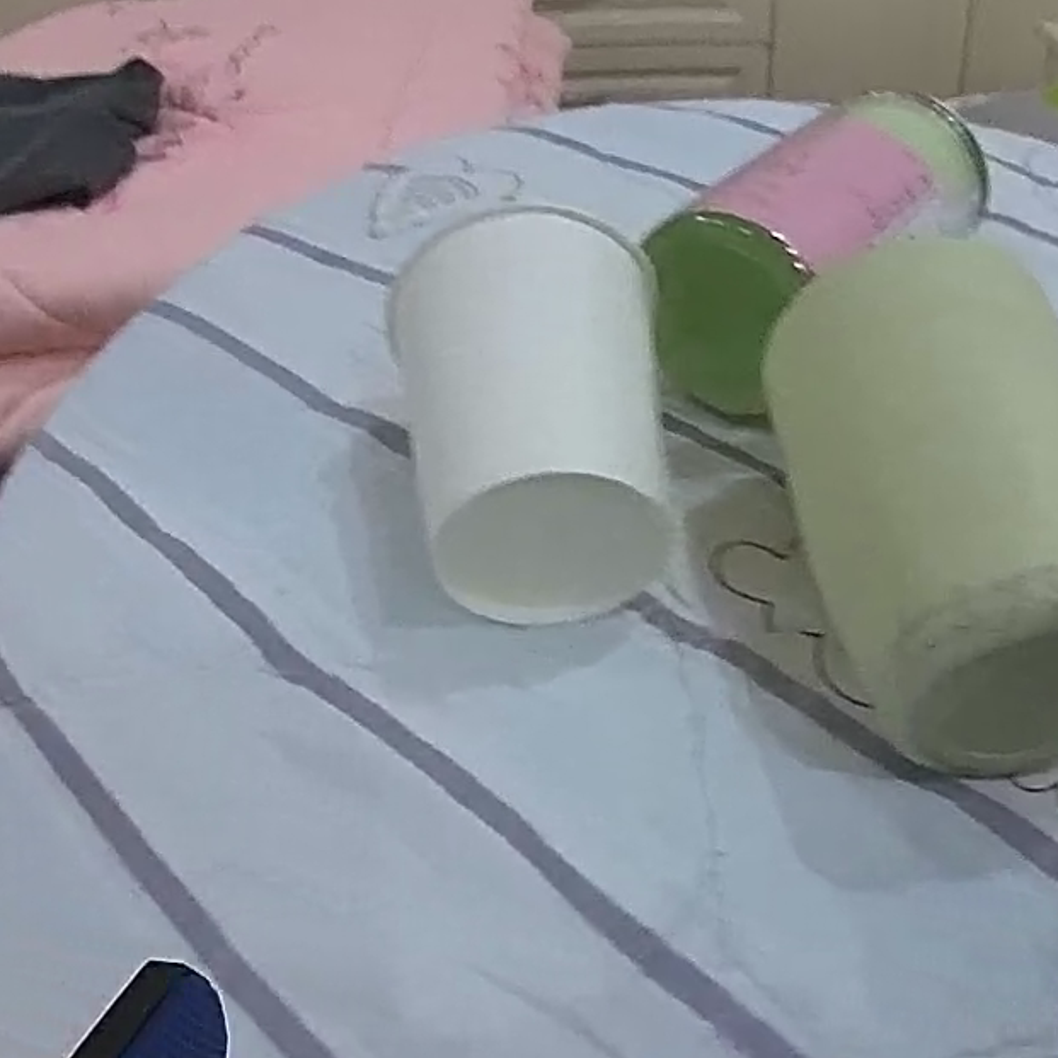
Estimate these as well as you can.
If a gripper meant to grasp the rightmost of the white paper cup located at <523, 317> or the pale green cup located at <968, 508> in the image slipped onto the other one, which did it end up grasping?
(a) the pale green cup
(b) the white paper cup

(b) the white paper cup

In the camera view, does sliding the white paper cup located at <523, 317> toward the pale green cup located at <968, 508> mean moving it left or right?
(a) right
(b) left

(a) right

